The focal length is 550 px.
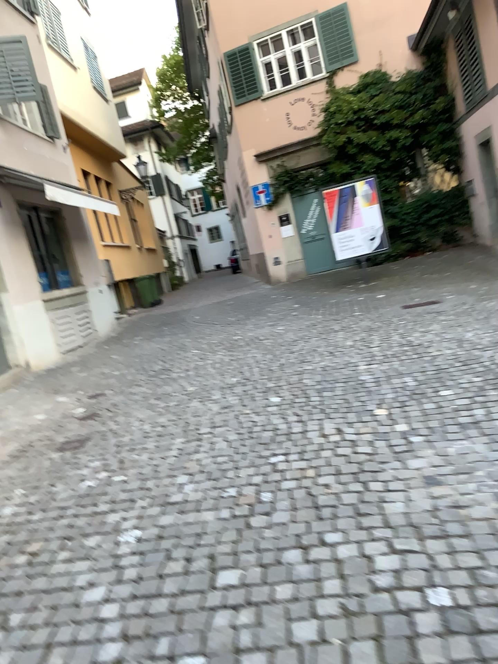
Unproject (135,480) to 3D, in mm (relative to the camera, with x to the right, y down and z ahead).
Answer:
(-697, 958, 3404)

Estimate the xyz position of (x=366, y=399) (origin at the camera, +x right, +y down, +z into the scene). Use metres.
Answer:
(0.88, 0.56, 4.12)

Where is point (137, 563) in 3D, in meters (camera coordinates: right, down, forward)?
(-0.50, 1.08, 2.50)

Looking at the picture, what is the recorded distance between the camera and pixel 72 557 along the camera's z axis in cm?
266

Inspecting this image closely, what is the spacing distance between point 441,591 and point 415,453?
3.87ft

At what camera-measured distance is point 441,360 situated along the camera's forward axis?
15.4ft

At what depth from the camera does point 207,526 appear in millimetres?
2697

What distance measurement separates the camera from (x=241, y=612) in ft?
6.70

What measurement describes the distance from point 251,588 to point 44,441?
2810mm

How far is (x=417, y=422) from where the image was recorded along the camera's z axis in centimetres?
352

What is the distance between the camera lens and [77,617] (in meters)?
2.19

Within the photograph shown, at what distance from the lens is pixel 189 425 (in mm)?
4277

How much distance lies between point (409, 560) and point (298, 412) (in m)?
1.99

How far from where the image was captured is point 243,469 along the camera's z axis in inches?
129

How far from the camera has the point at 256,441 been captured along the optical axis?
3697mm

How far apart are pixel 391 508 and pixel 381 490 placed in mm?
182

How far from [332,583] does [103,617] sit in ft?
2.97
